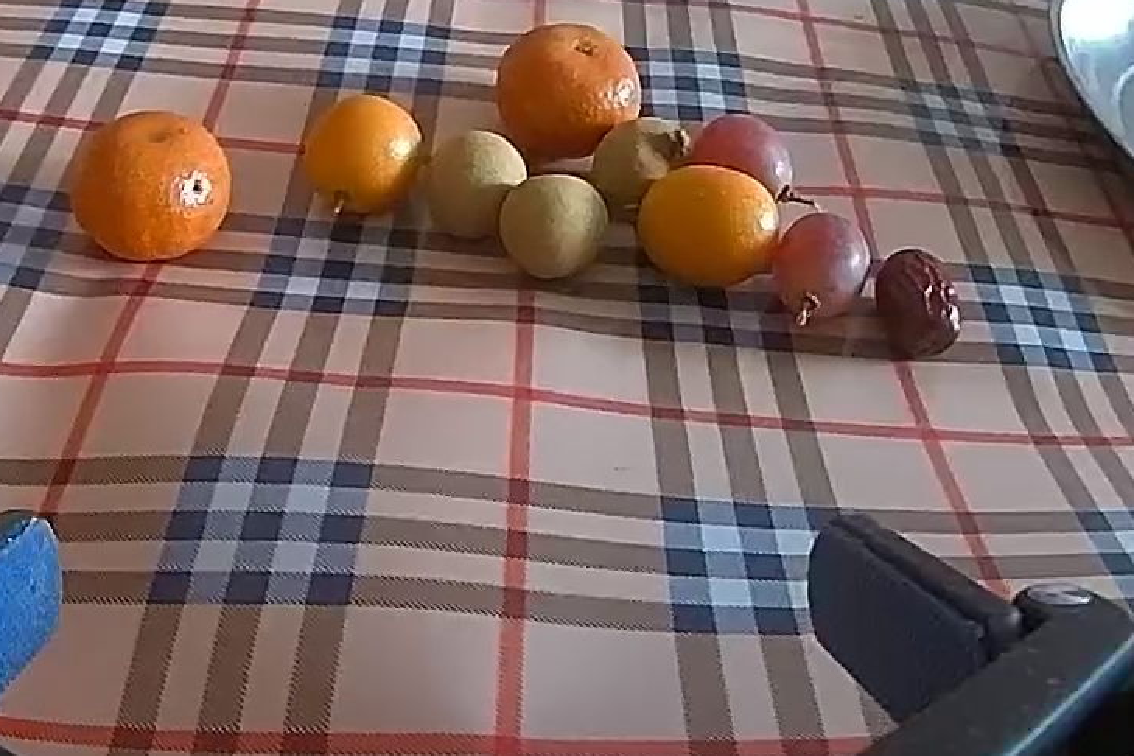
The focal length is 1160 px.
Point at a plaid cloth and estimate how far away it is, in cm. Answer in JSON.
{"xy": [352, 470], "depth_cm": 23.7}
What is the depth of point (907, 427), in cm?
26.5
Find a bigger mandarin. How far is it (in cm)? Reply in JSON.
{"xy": [567, 89], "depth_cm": 32.8}
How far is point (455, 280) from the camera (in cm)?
30.5
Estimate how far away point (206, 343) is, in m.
0.276
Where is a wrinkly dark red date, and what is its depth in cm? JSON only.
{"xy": [917, 302], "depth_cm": 28.2}
